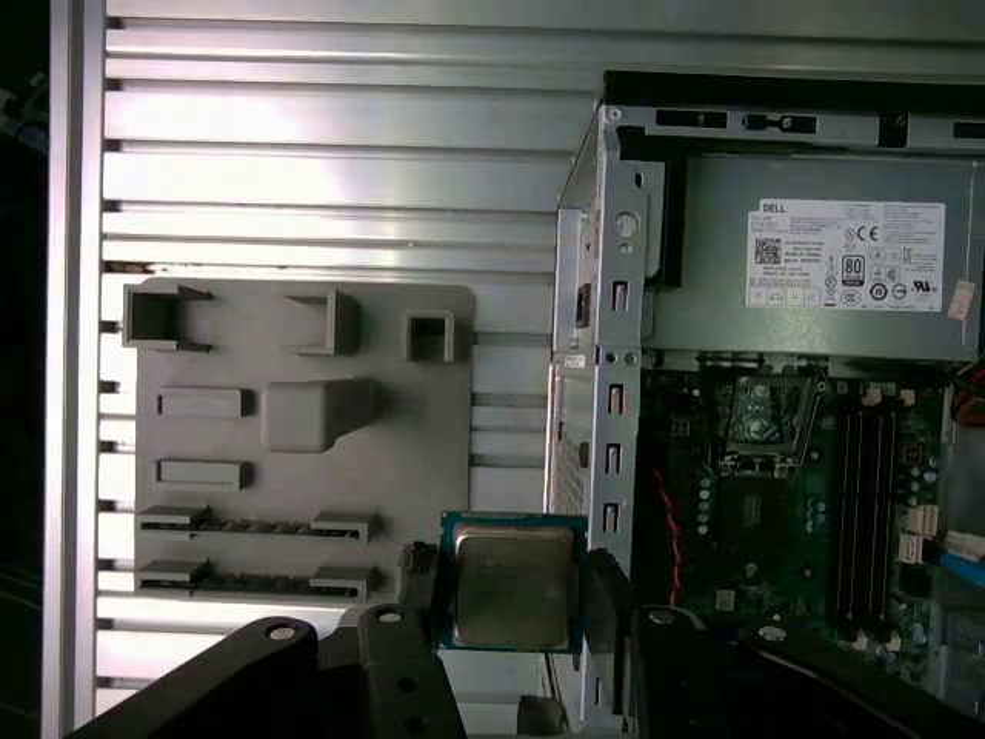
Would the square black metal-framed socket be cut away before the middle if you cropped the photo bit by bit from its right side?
Yes.
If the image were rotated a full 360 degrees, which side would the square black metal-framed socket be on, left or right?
Right.
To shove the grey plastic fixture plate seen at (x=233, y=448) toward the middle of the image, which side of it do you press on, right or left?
Left.
